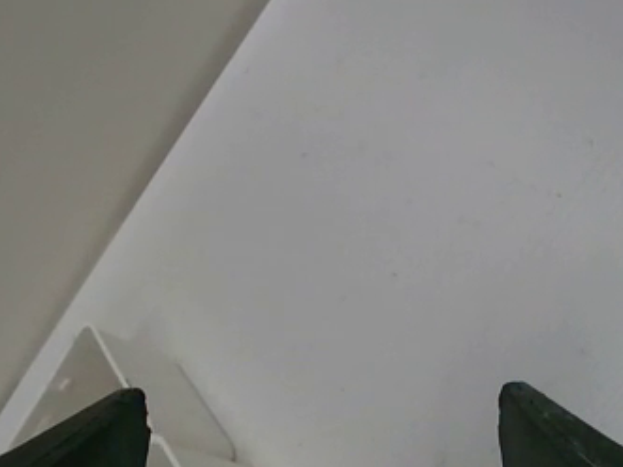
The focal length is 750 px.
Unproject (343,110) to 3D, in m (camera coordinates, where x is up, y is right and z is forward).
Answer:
(0.097, 0.026, 0.605)

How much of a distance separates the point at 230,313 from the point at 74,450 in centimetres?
50.5

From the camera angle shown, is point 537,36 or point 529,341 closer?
point 529,341

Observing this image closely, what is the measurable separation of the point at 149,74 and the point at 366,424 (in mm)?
400

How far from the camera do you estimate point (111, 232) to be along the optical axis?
773 millimetres

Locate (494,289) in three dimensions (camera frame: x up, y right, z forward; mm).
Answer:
(-35, 114, 459)

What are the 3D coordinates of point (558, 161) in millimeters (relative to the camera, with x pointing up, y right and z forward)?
(45, 153, 460)

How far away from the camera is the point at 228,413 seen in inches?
22.67

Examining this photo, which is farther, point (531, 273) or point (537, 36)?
point (537, 36)

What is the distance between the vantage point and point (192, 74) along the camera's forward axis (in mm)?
735

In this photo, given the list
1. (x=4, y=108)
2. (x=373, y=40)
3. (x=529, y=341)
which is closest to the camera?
(x=529, y=341)

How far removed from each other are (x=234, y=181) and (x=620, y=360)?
1.242ft

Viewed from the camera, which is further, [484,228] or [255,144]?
[255,144]

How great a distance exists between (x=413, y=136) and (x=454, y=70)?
55 mm

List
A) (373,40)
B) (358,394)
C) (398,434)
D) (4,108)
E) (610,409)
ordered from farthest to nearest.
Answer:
1. (4,108)
2. (373,40)
3. (358,394)
4. (398,434)
5. (610,409)

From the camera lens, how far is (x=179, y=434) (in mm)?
509

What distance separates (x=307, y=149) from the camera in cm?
61.7

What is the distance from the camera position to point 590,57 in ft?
1.545

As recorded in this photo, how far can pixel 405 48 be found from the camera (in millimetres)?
582

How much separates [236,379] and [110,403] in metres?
0.459

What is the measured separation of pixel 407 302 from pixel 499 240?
0.247 ft

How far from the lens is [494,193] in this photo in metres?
0.483

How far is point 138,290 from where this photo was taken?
2.323 ft
